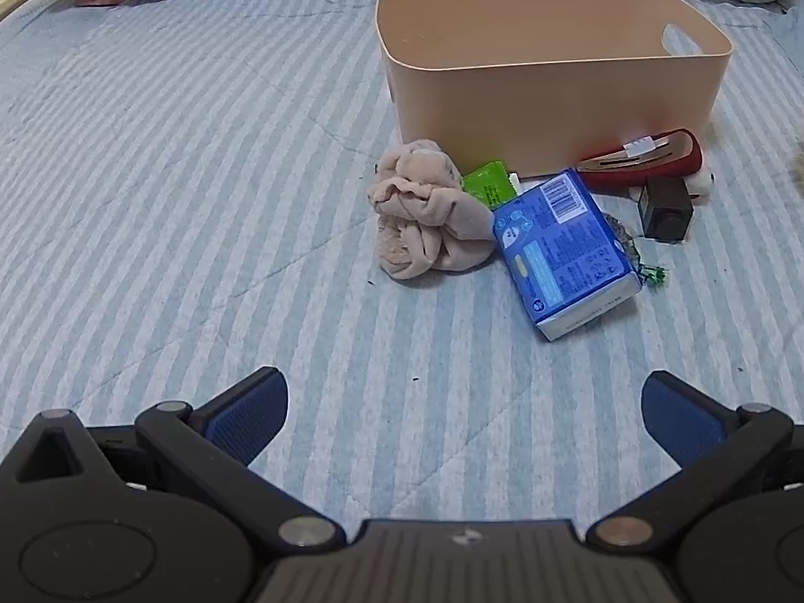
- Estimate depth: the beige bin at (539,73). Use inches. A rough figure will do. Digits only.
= 15
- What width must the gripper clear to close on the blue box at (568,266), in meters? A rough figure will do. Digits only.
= 0.07
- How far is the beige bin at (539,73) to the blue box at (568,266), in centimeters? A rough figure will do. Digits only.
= 14
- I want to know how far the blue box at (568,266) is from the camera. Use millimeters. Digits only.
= 321
